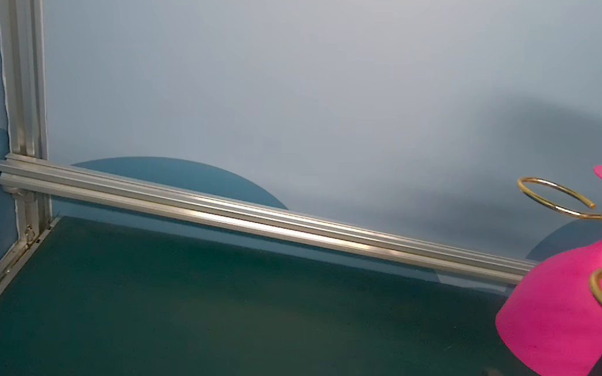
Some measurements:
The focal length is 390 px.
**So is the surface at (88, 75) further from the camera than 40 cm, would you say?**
Yes

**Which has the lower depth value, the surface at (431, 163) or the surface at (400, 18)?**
Between the surface at (400, 18) and the surface at (431, 163), the nearer to the camera turns out to be the surface at (400, 18).

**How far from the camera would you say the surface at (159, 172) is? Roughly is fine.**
The surface at (159, 172) is at a depth of 55 cm.

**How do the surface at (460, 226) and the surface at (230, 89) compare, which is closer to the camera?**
From the camera's viewpoint, the closer of the surface at (460, 226) and the surface at (230, 89) is the surface at (230, 89).

